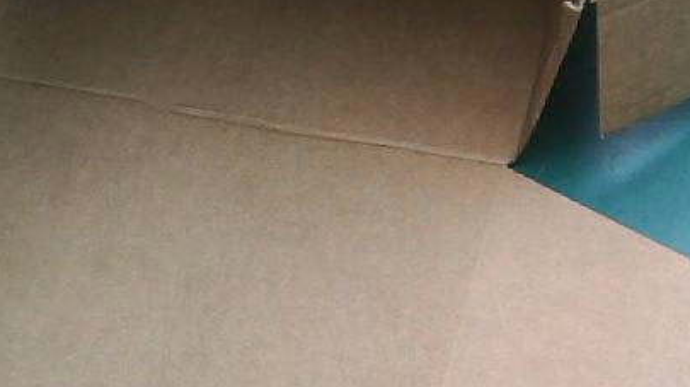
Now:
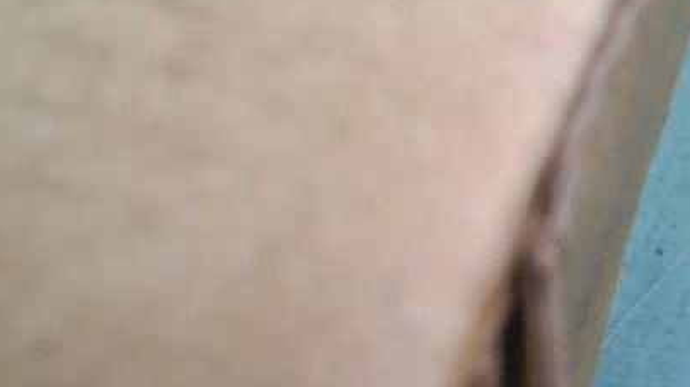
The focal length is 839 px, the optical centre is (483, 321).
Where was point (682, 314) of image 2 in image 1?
out of view
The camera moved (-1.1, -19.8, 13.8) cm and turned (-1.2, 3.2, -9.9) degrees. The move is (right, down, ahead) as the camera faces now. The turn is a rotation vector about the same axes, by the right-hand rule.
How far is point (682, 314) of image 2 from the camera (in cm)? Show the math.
In image 1: out of view, so can't triangulate
Estimated depth ≈ 23.8 cm
